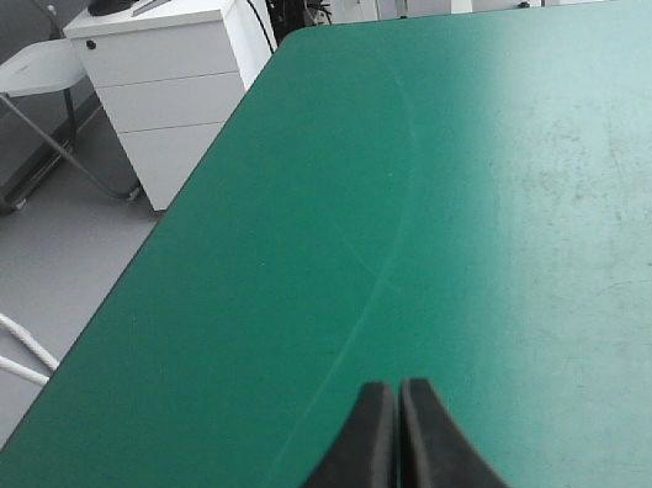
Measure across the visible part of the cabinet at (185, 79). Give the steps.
Physical size ≈ 57.6 cm
Endpoints: (108, 117), (273, 36)
Apparent size = √((273 - 108)² + (117 - 36)²) = 184 px
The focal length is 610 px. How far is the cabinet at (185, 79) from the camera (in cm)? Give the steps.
Depth = focal length · physical size / apparent size = 610 · 57.6 / 184 = 191.0 cm
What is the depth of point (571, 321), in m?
0.35
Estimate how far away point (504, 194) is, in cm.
44.7
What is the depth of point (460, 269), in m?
0.40
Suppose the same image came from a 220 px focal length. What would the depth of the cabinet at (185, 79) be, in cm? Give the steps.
Depth = focal length · physical size / apparent size = 220 · 57.6 / 184 = 68.9 cm
